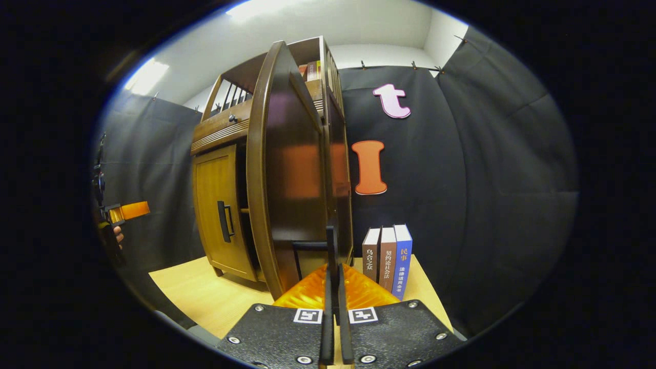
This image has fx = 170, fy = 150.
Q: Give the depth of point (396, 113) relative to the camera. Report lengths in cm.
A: 82.3 cm.
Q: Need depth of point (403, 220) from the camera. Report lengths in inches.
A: 32.7 in.
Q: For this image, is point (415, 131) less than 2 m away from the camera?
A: Yep.
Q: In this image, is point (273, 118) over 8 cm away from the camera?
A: Yep.
